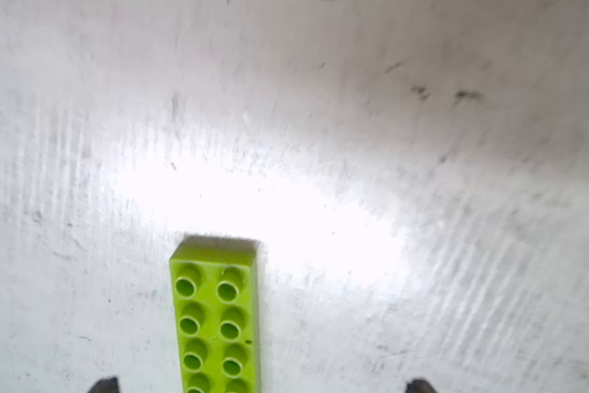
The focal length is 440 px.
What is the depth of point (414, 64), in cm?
13.3
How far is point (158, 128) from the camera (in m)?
0.152
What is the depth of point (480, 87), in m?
0.133
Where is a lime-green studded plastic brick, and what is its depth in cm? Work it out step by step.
Location: (215, 273)
Edge pixels: (183, 385), (257, 383)
Size in the image = sqrt((257 - 183)^2 + (385 - 383)^2) = 74 px
Actual size: about 2.9 cm
Depth = focal length * actual size / size in the image = 440 * 2.9 / 74 = 17.2 cm
